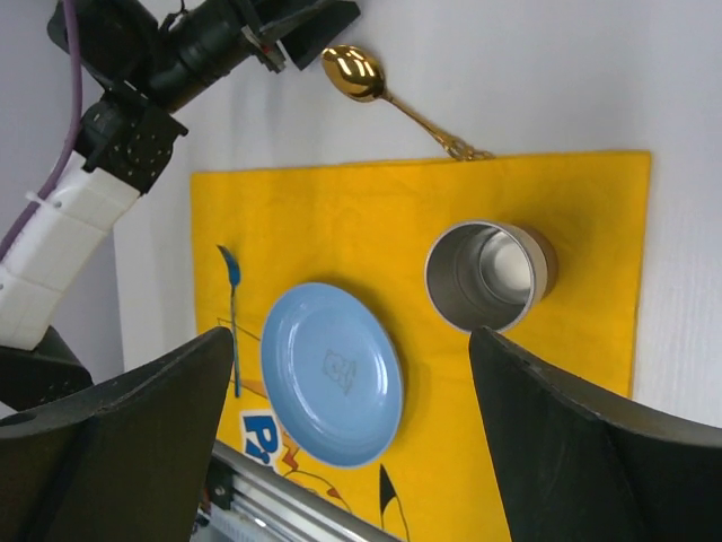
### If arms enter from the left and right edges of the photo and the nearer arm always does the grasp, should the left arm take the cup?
no

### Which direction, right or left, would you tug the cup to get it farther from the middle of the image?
right

